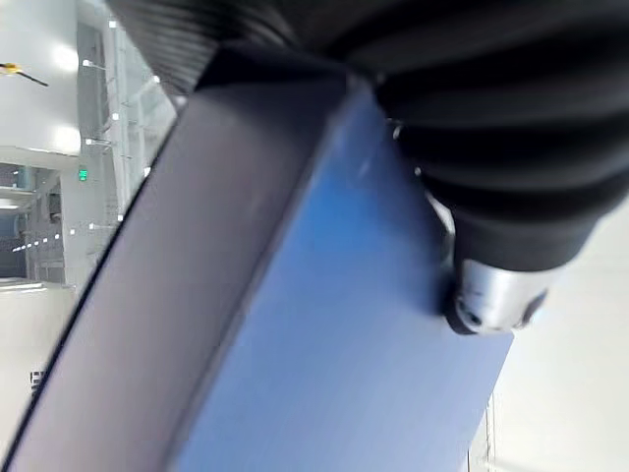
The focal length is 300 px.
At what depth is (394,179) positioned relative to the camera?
0.062m

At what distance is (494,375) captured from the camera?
137mm

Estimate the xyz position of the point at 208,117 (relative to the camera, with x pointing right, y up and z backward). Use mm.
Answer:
(-22, 25, -59)

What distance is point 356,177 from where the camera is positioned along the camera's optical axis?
55mm

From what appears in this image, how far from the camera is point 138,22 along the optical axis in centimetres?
5.8

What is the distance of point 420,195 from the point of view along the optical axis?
0.068 metres

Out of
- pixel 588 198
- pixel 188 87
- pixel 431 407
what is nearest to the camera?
pixel 588 198

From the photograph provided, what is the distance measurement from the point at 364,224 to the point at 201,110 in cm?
4.0

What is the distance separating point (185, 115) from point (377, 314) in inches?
2.38

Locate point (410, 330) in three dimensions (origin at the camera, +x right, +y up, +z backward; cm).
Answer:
(2.5, -2.4, -8.2)

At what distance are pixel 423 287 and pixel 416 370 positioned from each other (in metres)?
0.028

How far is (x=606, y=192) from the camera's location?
1.83 inches

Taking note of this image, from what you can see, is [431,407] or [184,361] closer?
[184,361]

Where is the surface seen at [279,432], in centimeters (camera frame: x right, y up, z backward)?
(-0.9, -3.9, -6.1)

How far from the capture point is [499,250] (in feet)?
0.209

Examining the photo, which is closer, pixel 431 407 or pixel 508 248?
pixel 508 248

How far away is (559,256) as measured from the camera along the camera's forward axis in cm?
6.1

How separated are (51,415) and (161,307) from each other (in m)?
0.035

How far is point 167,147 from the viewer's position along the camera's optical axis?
6.2 centimetres

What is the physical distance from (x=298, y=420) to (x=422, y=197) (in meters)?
0.057

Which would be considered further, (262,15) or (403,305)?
(403,305)

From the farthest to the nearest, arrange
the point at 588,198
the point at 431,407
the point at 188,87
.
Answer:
the point at 431,407
the point at 188,87
the point at 588,198

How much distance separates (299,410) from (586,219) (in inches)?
2.54
